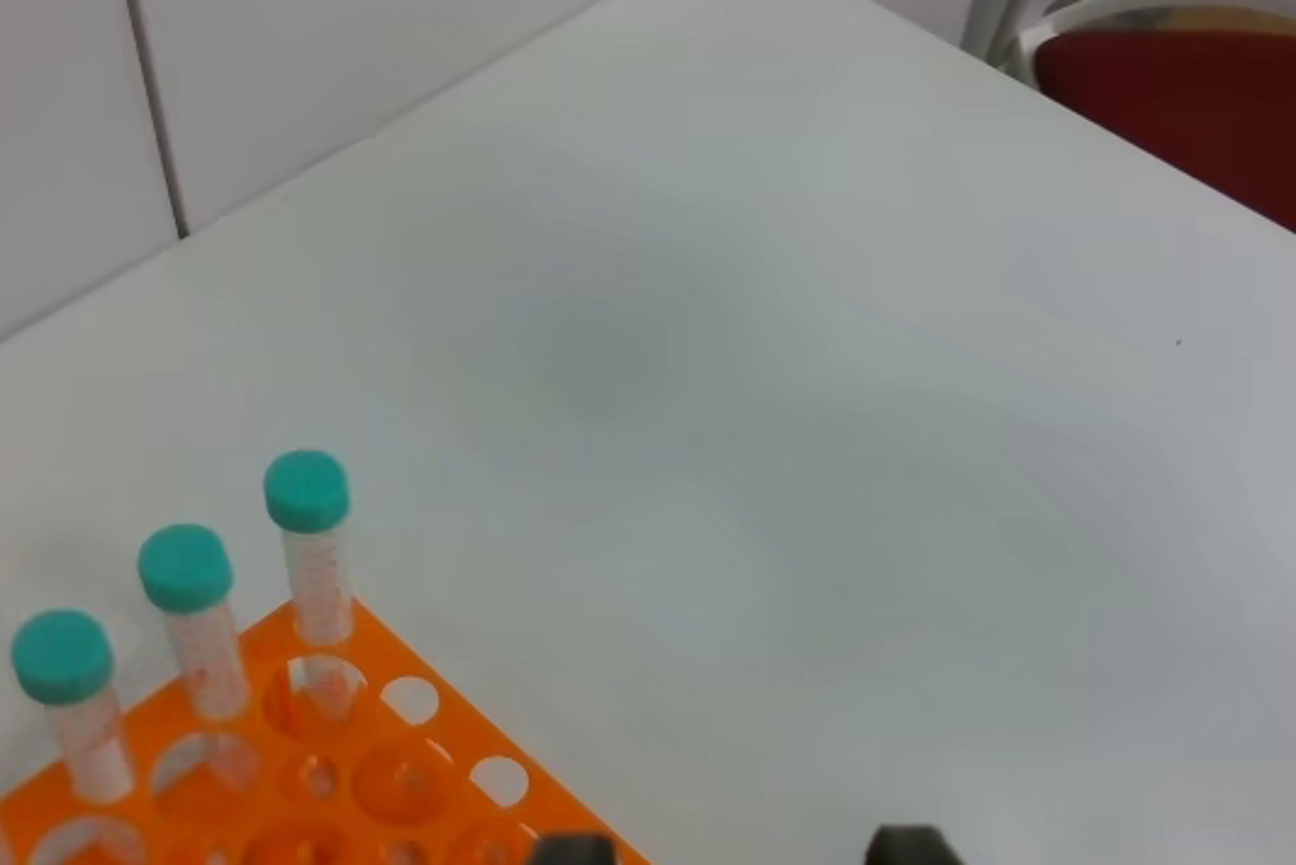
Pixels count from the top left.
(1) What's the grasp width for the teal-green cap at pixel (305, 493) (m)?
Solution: Somewhere near 0.020 m.
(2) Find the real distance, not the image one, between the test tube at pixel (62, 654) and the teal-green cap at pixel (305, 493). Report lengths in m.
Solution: Around 0.066 m.
